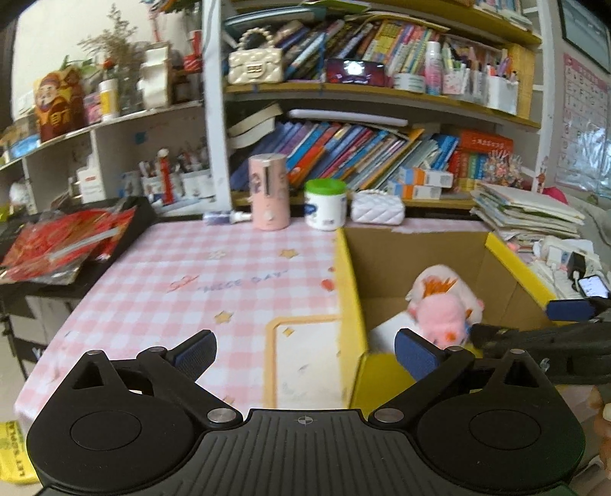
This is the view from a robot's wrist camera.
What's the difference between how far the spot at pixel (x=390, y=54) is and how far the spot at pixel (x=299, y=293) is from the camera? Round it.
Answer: roughly 5in
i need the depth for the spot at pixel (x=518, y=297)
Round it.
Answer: roughly 12in
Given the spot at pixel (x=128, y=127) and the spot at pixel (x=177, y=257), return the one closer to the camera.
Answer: the spot at pixel (x=177, y=257)
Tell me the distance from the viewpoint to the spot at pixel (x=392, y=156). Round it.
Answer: roughly 28in
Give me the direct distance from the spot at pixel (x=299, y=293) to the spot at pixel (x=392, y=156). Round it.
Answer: roughly 20in
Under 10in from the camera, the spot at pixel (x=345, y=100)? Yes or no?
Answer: no
